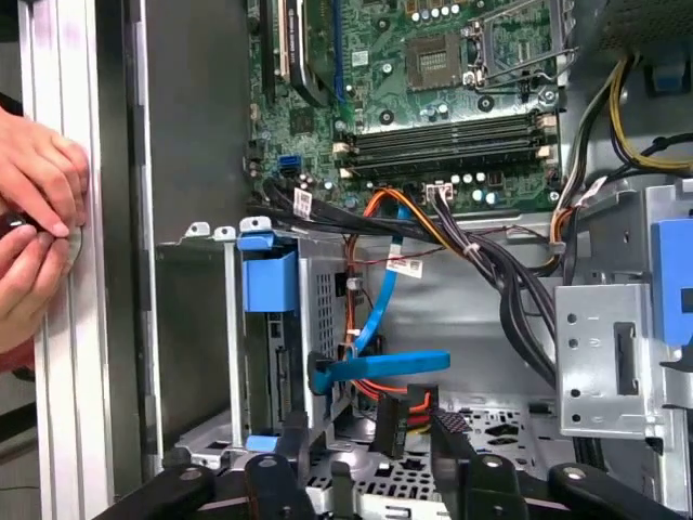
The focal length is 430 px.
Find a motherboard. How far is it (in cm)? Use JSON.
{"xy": [419, 98], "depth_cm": 33.3}
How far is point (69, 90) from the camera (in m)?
0.461
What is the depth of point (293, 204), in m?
0.291
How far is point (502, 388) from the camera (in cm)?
33.3
